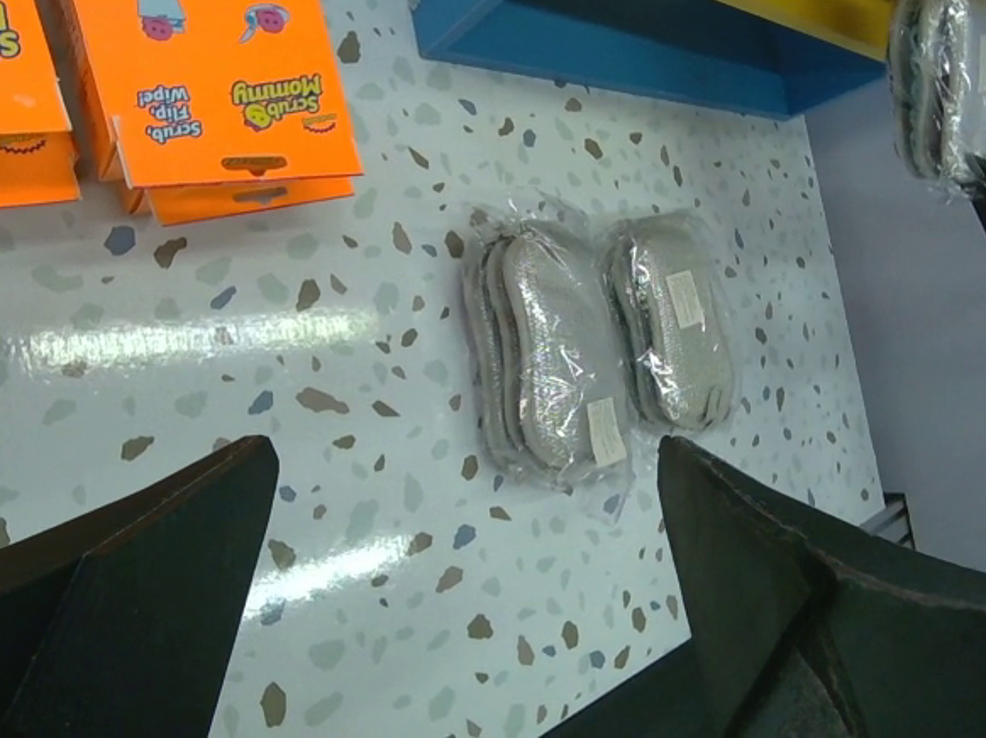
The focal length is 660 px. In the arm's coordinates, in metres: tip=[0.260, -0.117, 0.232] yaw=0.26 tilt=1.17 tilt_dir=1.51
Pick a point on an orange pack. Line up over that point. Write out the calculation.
Orange pack: pixel (202, 48)
Going straight down, the gripper lands at: (206, 467)
Error right in the image ≈ -0.039 m
Error up in the image ≈ 0.166 m
Image right, in the arm's axes = (cos(yaw), sin(yaw)) = (cos(0.26), sin(0.26)) = (0.966, 0.257)
Image up, in the arm's axes = (-sin(yaw), cos(yaw)) = (-0.257, 0.966)
Move = error right × image right + error up × image up = -0.039 × (0.966, 0.257) + 0.166 × (-0.257, 0.966) = (-0.080, 0.150) m
Target = tip + move = (0.260, -0.117) + (-0.080, 0.150) = (0.180, 0.033) m
Distance to move = √((-0.080)² + 0.150²) = 0.170 m
Lined up to begin with (within 0.02 m)? 0.170 ≥ 0.02, so no
